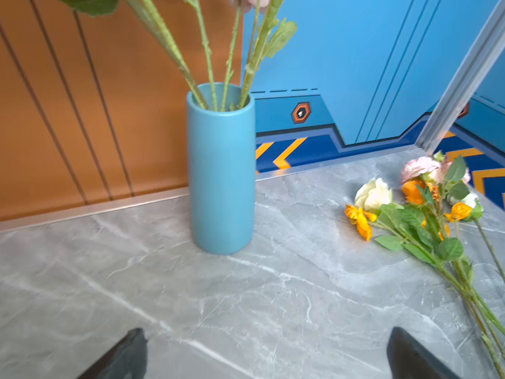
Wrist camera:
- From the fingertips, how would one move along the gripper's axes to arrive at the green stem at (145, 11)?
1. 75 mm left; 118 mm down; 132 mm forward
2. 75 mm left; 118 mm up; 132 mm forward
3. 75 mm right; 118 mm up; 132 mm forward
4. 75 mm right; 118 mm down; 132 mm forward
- 2. 75 mm left; 118 mm up; 132 mm forward
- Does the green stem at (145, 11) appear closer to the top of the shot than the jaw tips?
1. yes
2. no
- 1. yes
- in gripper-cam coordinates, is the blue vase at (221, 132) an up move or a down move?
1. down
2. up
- 2. up
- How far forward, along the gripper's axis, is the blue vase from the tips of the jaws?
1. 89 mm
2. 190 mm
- 2. 190 mm
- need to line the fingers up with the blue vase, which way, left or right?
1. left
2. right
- 1. left
